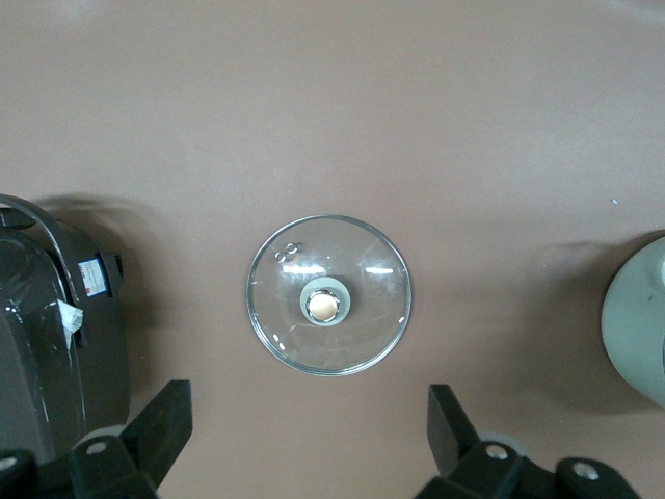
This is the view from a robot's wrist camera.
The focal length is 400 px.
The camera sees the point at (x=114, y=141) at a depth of 587 millimetres.
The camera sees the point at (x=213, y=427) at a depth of 630 millimetres.
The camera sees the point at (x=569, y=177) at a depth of 553 millimetres.
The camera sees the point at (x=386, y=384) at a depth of 604 millimetres.
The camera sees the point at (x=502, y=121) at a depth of 550 millimetres.
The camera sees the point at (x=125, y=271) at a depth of 609 millimetres.
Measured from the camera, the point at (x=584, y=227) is 559 millimetres away.
